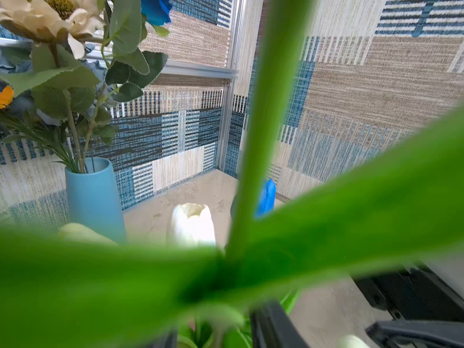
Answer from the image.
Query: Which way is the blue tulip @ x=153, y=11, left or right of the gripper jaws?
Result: Going by the photo, left.
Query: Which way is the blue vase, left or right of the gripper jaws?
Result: Going by the photo, left.
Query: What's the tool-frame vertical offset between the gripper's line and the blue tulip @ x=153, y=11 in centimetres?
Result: Move 12.3 cm up.
